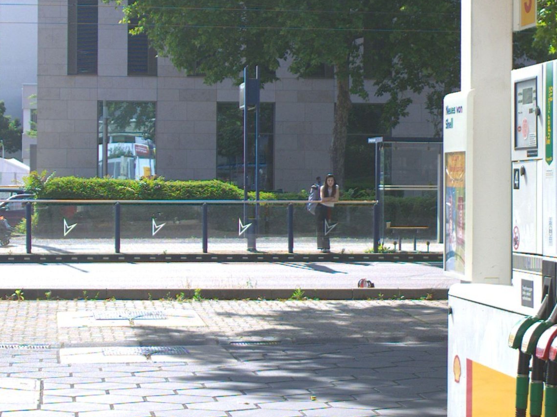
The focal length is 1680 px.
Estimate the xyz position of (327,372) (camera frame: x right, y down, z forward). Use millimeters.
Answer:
(399, 1347, 13895)

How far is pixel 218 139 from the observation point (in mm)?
70948

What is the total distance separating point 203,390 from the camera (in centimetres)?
1264

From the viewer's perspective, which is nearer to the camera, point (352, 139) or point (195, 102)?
point (352, 139)

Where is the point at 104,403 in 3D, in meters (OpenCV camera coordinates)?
(-1.21, 1.34, 11.66)

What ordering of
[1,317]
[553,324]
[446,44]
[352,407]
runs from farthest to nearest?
[446,44] → [1,317] → [352,407] → [553,324]

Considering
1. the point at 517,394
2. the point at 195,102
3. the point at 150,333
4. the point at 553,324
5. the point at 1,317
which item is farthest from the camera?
the point at 195,102

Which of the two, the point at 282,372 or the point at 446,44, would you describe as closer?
the point at 282,372

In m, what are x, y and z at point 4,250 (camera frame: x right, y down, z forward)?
(-5.55, 0.84, 34.03)

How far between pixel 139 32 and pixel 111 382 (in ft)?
191

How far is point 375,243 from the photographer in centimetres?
3731

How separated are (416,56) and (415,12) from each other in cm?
507

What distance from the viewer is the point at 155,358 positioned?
586 inches

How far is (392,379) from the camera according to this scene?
43.7ft

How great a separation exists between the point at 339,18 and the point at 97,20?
18.2m

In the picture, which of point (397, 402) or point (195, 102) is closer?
point (397, 402)

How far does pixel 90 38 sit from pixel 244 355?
56.1 meters

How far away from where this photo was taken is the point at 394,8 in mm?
58147

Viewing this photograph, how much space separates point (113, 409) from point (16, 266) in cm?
2134

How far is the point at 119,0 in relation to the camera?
56543mm

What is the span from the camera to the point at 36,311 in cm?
1899

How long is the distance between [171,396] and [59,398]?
31.9 inches

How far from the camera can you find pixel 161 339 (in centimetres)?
1669
